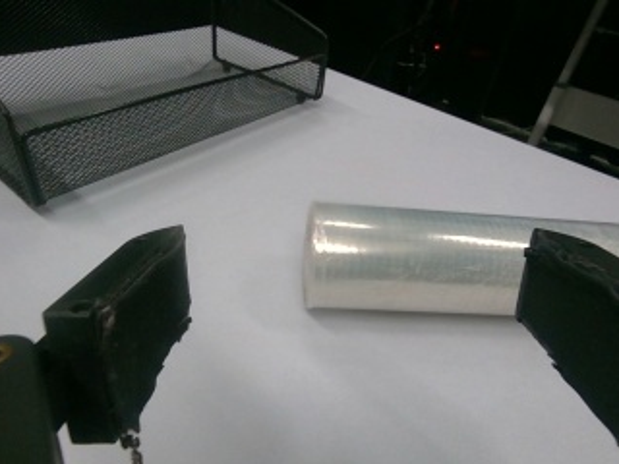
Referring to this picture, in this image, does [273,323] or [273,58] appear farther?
[273,58]

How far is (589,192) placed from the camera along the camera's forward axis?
1.292ft

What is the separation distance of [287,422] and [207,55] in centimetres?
47.4

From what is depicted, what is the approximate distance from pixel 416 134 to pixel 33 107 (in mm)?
380

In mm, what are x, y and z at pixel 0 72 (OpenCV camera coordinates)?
(-285, -147, 386)

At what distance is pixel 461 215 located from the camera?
23.2 cm

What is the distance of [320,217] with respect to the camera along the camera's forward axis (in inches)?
8.71

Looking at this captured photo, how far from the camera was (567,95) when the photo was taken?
1.66 meters

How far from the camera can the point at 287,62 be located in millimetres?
396

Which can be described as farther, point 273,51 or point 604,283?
point 273,51

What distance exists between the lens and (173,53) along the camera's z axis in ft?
1.64

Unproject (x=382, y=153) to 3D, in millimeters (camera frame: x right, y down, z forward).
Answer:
(70, -75, 404)

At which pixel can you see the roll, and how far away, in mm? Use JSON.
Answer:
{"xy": [424, 256], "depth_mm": 217}

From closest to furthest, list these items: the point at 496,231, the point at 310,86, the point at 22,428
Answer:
the point at 22,428
the point at 496,231
the point at 310,86

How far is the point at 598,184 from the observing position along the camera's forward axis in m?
0.41

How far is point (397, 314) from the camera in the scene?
248 millimetres

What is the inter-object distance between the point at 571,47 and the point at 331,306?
179.8cm
